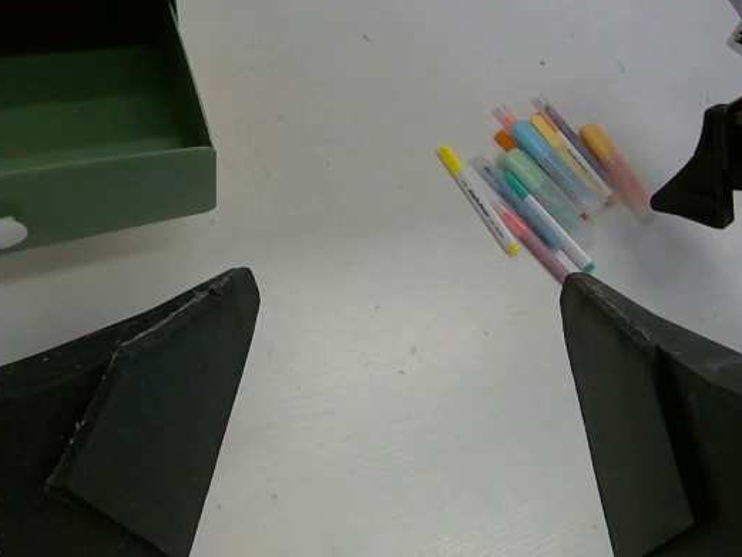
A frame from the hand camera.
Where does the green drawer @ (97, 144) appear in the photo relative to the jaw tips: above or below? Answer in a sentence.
In the photo, the green drawer @ (97, 144) is above the jaw tips.

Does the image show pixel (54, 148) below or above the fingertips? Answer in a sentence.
Pixel (54, 148) appears above the fingertips in the image.

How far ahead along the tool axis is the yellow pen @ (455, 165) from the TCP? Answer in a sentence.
For the fingertips to be even with the yellow pen @ (455, 165), the arm must advance 11.7 in.

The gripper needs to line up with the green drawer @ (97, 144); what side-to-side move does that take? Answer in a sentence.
Lining my fingers up with the green drawer @ (97, 144) takes a sideways move of 6.7 in left.

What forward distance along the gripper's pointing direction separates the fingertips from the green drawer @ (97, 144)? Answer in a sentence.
Moving straight along its axis, the tool tip reaches the level of the green drawer @ (97, 144) after 5.3 in.

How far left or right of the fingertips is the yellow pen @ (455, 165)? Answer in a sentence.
The side-to-side move that centers the gripper on the yellow pen @ (455, 165) is 1.2 in right.

